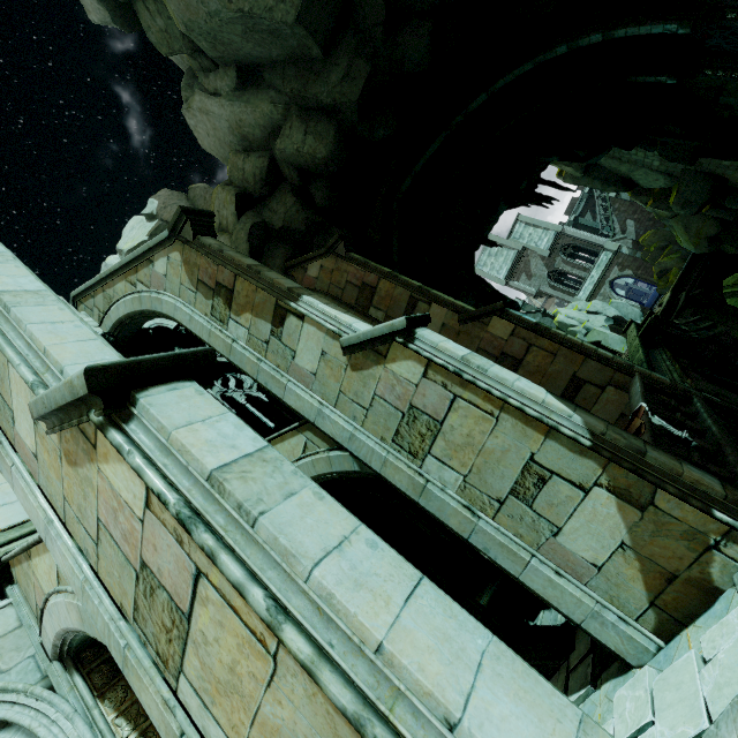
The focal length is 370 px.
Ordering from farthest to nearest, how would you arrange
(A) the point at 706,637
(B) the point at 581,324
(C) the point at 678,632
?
(B) the point at 581,324
(C) the point at 678,632
(A) the point at 706,637

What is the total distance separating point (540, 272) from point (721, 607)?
4874 cm

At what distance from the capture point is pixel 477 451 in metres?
5.62

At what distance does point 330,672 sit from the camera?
1.62 meters

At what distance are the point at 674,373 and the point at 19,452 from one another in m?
15.5

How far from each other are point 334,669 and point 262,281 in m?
7.04

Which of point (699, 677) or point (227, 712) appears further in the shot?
point (699, 677)

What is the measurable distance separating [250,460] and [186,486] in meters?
0.39

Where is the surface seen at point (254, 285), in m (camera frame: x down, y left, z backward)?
(-1.74, 2.39, -7.69)

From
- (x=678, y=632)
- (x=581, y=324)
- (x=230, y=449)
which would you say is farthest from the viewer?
(x=581, y=324)

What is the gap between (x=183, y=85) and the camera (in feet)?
49.8

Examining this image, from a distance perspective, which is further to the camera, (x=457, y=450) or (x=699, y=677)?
(x=457, y=450)

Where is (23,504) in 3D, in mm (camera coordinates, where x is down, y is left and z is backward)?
(1528, 3894, -4160)

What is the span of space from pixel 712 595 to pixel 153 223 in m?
23.5

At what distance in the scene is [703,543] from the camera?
168 inches

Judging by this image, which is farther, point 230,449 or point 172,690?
point 172,690

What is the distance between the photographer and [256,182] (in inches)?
597

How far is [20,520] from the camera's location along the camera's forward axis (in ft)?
22.8

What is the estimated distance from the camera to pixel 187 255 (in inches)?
346

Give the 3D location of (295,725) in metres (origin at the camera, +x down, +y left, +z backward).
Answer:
(1.88, 0.39, -1.94)

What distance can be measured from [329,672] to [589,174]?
33573mm

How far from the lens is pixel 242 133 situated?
1430 cm

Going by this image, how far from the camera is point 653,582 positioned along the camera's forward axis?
464 centimetres
